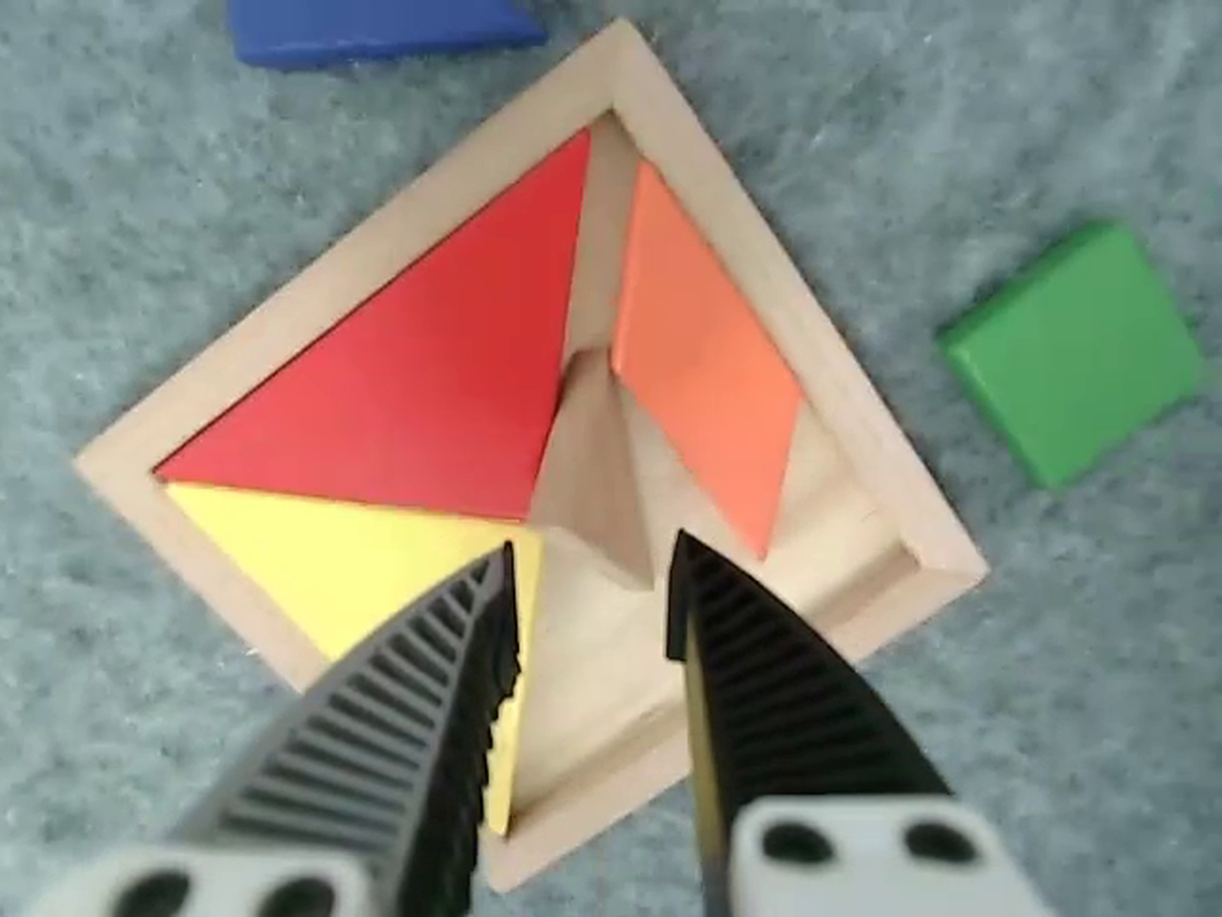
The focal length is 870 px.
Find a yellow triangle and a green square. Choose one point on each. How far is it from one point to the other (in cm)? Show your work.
Yellow triangle: pixel (346, 562), depth ≈ 15.6 cm
Green square: pixel (1079, 344), depth ≈ 15.0 cm
Difference across the image ≈ 13.4 cm
Depth difference = 15.6 − 15.0 = 0.6 cm
Distance = √(difference across the image² + depth difference²) = √(13.4² + 0.6²) = 13.4 cm
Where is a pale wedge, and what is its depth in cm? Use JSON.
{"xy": [589, 469], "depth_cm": 14.1}
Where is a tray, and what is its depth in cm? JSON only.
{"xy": [825, 365], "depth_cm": 15.3}
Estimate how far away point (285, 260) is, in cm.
15.2
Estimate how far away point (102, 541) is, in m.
0.161
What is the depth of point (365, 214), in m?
0.150
